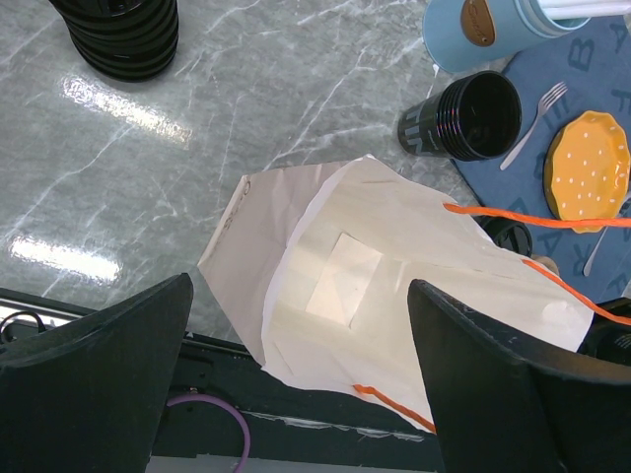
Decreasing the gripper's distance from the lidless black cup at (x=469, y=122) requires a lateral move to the right.
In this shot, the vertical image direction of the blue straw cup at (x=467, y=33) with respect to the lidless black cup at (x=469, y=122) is up.
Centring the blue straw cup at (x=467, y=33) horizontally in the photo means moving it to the left.
